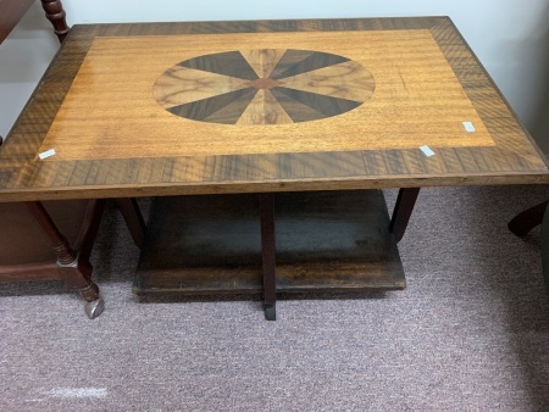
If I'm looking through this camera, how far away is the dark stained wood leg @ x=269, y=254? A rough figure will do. 130 cm
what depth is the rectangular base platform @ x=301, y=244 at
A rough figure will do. 147 cm
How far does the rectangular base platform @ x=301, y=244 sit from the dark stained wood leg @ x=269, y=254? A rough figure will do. 19 cm
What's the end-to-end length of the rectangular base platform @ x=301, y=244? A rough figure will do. 55 cm
